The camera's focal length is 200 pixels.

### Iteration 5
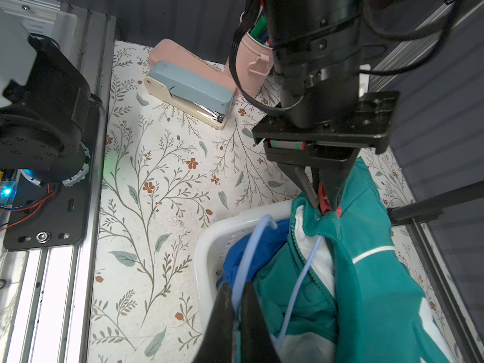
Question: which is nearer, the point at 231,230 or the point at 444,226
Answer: point at 231,230

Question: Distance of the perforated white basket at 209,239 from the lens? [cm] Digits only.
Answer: 19.9


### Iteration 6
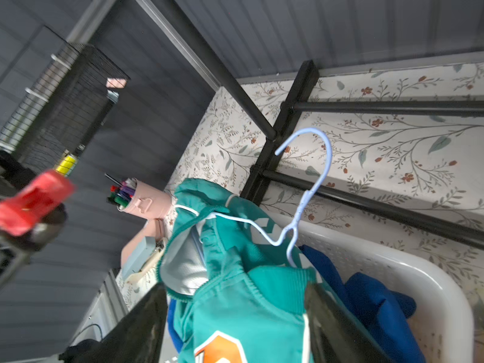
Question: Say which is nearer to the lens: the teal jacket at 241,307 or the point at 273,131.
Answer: teal jacket at 241,307

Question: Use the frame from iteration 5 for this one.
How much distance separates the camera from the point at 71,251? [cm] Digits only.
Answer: 23.7

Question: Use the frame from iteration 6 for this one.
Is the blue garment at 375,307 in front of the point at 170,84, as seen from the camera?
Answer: yes

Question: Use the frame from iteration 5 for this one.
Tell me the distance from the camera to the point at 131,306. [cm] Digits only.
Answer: 24.0

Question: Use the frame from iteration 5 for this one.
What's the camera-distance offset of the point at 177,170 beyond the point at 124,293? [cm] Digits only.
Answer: 8.1

